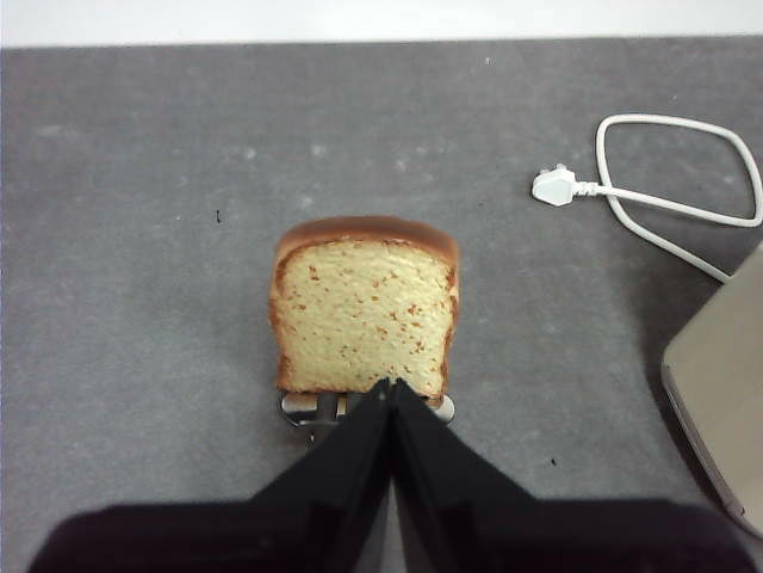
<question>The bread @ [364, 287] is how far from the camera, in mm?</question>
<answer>295 millimetres</answer>
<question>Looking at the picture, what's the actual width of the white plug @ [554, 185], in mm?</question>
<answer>37 millimetres</answer>
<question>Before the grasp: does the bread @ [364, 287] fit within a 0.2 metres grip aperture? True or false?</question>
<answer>True</answer>
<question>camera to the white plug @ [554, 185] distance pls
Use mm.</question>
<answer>497 millimetres</answer>
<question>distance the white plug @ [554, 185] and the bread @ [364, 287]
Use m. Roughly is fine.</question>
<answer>0.28 metres</answer>
